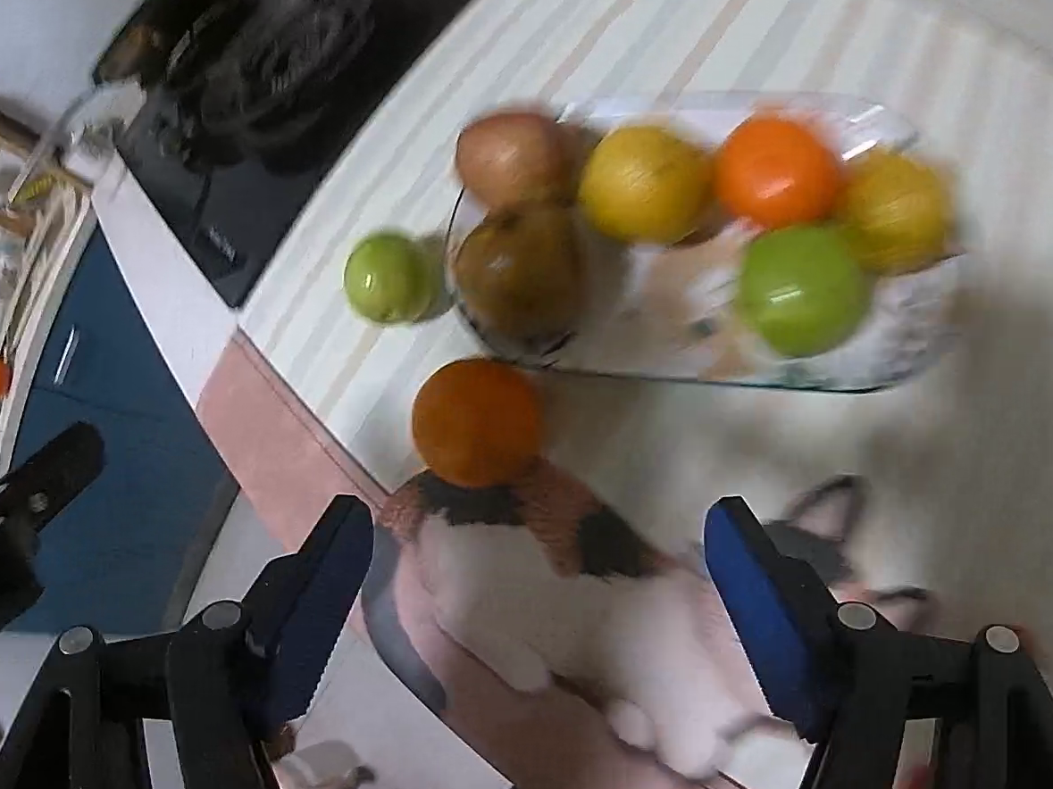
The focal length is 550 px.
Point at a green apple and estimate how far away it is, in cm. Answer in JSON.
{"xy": [806, 294], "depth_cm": 19.8}
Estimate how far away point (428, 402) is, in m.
0.254
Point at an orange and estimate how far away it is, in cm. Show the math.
Position in the image: (478, 411)
Edges: (412, 423), (541, 423)
Size in the image = 541 - 412 = 129 px
True size: about 6.1 cm
Distance = focal length * true size / size in the image = 550 * 6.1 / 129 = 26.0 cm
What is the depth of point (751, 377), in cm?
22.6
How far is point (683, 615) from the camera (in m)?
0.231
